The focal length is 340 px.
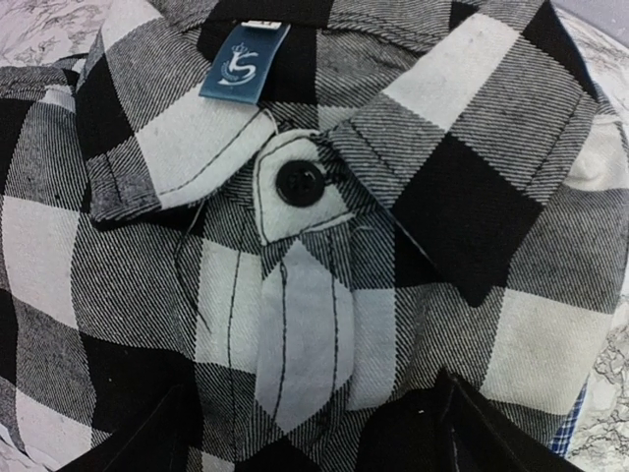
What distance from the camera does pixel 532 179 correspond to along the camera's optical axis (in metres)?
0.07

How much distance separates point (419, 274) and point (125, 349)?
0.08 metres

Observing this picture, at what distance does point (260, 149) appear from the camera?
82 millimetres

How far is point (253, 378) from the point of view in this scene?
80 millimetres

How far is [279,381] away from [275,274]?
2.7 centimetres

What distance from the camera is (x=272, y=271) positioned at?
0.08 meters

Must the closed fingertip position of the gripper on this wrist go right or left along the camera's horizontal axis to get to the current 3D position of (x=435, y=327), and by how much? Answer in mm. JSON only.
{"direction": "right", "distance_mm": 33}

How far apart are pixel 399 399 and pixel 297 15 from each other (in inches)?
4.68

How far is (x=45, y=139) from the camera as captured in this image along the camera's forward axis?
84 mm

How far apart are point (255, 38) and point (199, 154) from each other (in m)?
0.04

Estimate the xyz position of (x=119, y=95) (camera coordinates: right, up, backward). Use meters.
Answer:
(-0.055, 0.040, -0.083)

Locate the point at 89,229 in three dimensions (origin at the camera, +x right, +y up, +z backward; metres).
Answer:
(-0.059, 0.001, -0.080)

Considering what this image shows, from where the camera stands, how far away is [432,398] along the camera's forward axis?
3.31 inches

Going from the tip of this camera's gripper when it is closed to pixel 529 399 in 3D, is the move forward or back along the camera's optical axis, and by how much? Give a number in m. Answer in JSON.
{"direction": "back", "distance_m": 0.018}

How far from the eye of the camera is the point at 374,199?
8.1 cm

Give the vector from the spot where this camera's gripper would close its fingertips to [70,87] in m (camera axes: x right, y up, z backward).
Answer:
(-0.089, 0.106, -0.003)

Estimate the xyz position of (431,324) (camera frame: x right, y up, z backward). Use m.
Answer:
(0.033, -0.024, -0.082)

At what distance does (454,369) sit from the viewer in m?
0.08

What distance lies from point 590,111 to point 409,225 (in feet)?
0.21

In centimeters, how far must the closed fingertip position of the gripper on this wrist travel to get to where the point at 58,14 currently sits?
42.4

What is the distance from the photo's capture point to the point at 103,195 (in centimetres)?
8.0
